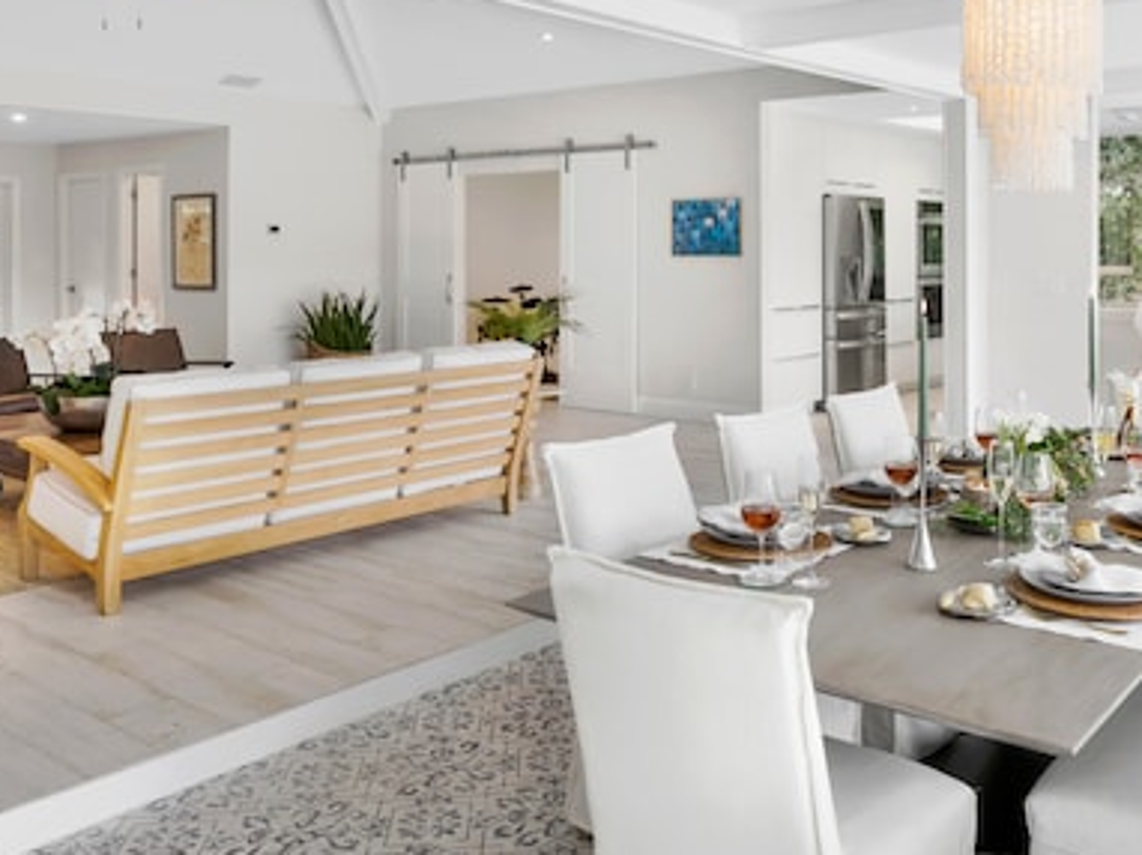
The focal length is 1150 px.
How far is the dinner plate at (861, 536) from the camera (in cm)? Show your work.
Edge pixels: (830, 532), (891, 530)
Real span ≈ 14.2 cm
Span in the image = √((891 − 830)² + (532 − 530)²) = 61 px
Depth = focal length × real span / span in the image = 1150 × 14.2 / 61 = 267.7 cm
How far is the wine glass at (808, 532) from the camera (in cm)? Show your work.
Edge pixels: (798, 460), (808, 588)
Real span ≈ 26.5 cm
Span in the image = √((808 − 798)² + (588 − 460)²) = 128 px
Depth = focal length × real span / span in the image = 1150 × 26.5 / 128 = 238.1 cm
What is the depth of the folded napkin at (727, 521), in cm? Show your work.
Edge pixels: (699, 509), (757, 540)
Real span ≈ 15.1 cm
Span in the image = √((757 − 699)² + (540 − 509)²) = 66 px
Depth = focal length × real span / span in the image = 1150 × 15.1 / 66 = 263.1 cm
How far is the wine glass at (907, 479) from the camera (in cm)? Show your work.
Edge pixels: (908, 437), (916, 523)
Real span ≈ 22.1 cm
Span in the image = √((916 − 908)² + (523 − 437)²) = 86 px
Depth = focal length × real span / span in the image = 1150 × 22.1 / 86 = 295.5 cm
